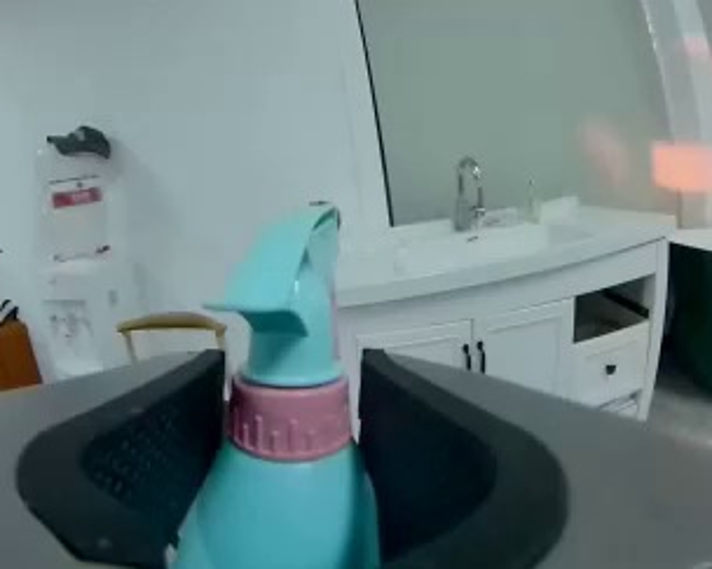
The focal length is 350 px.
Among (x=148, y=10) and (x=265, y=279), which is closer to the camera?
(x=265, y=279)

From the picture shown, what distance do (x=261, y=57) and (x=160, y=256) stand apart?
0.883 m

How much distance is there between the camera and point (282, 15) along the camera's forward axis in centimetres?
103.2

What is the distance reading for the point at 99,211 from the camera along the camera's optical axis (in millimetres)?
1136

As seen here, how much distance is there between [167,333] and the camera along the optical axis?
1.133m

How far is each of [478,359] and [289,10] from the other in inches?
51.91

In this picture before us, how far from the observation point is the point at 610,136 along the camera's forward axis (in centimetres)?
139.5

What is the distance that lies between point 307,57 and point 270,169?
0.447 metres

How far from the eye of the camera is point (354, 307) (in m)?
0.873

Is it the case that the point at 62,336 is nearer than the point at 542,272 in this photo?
No

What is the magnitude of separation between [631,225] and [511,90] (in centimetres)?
76.6

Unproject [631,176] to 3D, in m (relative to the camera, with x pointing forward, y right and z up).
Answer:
(1.459, 1.332, 0.425)

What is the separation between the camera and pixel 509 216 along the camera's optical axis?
4.174 ft

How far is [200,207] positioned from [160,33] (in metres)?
0.734

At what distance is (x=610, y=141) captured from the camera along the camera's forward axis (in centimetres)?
140.2

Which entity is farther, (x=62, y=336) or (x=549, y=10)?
(x=549, y=10)

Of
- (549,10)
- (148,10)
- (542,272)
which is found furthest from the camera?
(549,10)

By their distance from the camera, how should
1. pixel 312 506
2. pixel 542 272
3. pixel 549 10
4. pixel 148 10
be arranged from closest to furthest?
pixel 312 506 → pixel 542 272 → pixel 148 10 → pixel 549 10

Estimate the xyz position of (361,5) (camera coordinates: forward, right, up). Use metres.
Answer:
(1.152, 0.060, 1.118)

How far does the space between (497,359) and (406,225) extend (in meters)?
0.572

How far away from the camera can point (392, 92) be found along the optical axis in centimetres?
127.4

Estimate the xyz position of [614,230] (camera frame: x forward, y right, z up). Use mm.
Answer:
(915, 738, 112)

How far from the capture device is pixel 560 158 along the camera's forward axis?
1.405m
